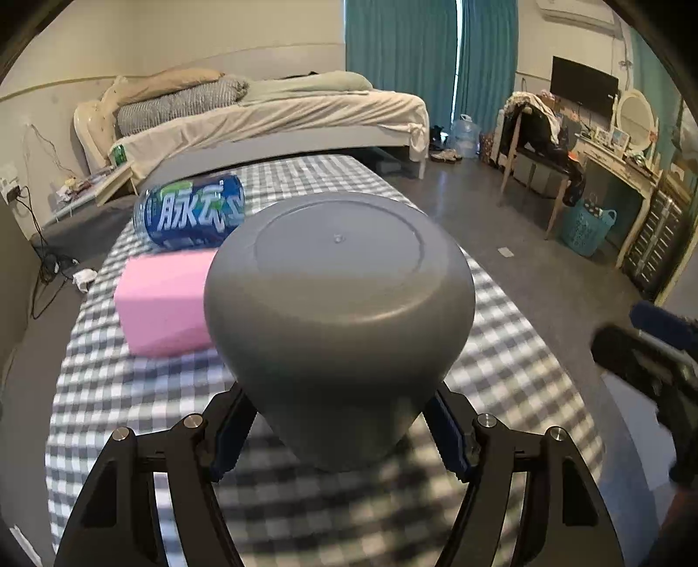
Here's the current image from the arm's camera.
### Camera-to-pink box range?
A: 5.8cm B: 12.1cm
B

